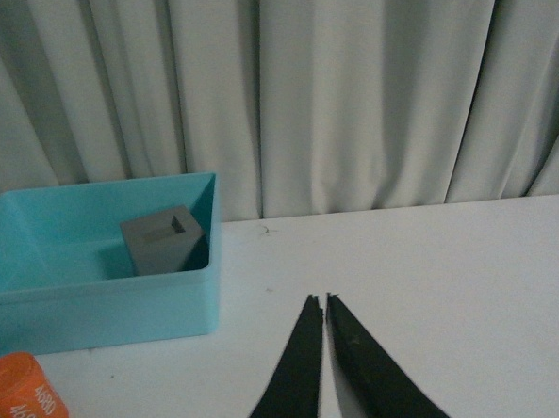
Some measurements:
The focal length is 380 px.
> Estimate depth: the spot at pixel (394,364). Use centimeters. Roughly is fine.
~7 centimeters.
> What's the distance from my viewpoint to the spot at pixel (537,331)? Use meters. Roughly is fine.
~0.42 meters.
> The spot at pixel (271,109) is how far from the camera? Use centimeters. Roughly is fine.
~53 centimeters.
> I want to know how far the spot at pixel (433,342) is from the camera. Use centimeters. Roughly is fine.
~41 centimeters.
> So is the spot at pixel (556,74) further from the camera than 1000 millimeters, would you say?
Nope.
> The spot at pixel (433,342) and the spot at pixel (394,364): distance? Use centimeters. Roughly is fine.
~39 centimeters.
